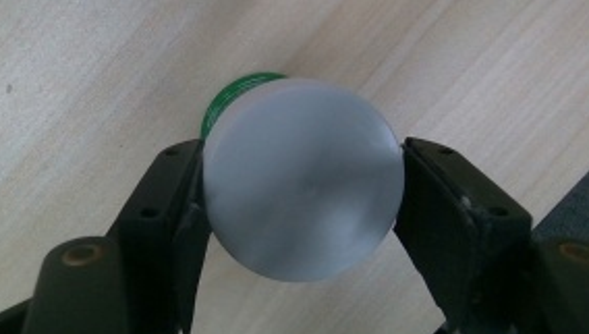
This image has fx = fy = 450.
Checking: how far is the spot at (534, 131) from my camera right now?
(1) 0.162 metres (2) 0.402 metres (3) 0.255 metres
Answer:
(1) 0.162 metres
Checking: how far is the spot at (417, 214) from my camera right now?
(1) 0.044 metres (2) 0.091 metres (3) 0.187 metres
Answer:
(2) 0.091 metres
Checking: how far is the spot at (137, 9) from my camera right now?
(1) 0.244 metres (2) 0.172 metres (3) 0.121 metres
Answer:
(3) 0.121 metres
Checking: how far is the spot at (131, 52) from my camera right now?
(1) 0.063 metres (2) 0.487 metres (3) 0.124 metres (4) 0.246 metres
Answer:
(3) 0.124 metres
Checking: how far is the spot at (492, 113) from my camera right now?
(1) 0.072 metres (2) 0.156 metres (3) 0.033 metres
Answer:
(2) 0.156 metres
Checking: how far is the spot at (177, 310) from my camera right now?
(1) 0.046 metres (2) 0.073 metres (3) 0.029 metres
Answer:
(2) 0.073 metres
